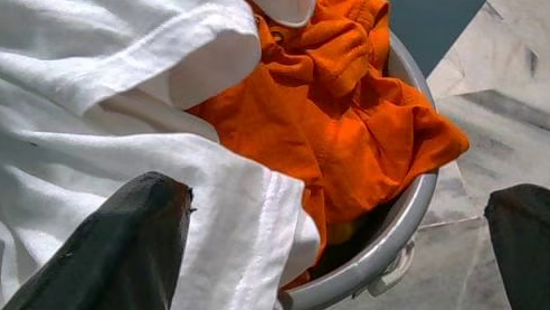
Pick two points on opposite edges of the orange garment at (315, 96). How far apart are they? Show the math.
Real size ≈ 14.9 cm
Opposite edges: (258, 12), (385, 200)
Apparent size = √((385 - 258)² + (200 - 12)²) = 227 px
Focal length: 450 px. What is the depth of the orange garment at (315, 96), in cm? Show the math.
Distance from the camera = focal length × real size / apparent size = 450 × 14.9 / 227 = 29.5 cm
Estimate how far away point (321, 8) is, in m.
0.33
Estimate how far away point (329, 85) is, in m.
0.32
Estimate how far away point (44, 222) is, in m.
0.18
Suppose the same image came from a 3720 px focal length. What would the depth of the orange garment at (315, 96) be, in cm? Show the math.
Distance from the camera = focal length × real size / apparent size = 3720 × 14.9 / 227 = 244.2 cm
